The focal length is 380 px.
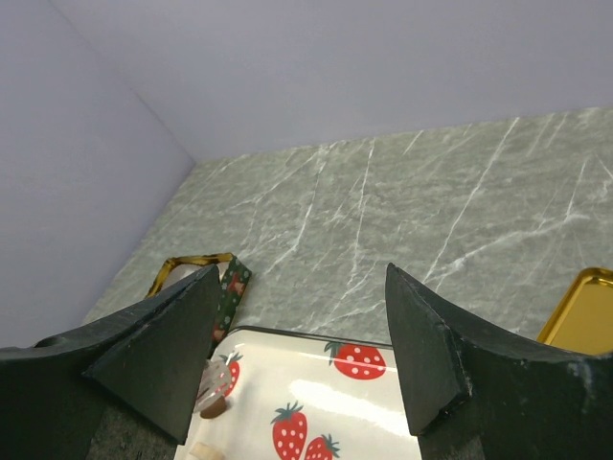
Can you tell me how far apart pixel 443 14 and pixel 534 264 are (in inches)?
13.71

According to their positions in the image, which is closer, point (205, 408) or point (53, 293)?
point (205, 408)

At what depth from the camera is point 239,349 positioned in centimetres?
53.8

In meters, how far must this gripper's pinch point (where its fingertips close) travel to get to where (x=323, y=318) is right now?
0.373

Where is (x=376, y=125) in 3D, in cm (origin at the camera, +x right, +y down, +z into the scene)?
(11.6, -19.1, 69.5)

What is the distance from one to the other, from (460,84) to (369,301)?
359 mm

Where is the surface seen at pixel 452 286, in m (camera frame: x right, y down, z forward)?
(0.166, 0.069, 0.449)

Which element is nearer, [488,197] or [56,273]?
[488,197]

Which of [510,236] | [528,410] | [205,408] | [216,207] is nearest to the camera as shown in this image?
[528,410]

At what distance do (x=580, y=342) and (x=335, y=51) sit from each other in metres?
0.522

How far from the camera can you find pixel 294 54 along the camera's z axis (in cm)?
64.6

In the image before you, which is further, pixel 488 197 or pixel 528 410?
pixel 488 197

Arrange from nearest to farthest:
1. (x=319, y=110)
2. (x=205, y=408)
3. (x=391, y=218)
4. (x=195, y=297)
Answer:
(x=195, y=297)
(x=205, y=408)
(x=391, y=218)
(x=319, y=110)

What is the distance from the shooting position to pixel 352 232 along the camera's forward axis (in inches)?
22.92

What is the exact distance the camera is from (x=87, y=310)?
81.4 centimetres

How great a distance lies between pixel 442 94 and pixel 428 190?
16.3 cm

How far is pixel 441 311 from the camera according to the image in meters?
0.095

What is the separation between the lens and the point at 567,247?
41.3 centimetres

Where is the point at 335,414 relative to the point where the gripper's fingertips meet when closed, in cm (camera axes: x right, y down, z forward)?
(2.9, 18.8, 26.6)

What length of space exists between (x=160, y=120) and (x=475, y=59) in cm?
75.3

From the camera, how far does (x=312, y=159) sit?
0.764 m

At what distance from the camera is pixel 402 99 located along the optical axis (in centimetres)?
63.1

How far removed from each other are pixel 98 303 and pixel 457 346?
903mm

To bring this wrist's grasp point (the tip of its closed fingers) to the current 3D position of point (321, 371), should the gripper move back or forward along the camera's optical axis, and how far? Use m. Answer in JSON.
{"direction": "forward", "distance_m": 0.307}

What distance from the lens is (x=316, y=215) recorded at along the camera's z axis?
0.648m

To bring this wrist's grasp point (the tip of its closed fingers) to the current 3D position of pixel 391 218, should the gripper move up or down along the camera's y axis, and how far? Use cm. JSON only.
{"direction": "up", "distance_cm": 3.3}

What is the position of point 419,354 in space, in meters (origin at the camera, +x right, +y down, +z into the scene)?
(0.028, 0.033, 0.099)
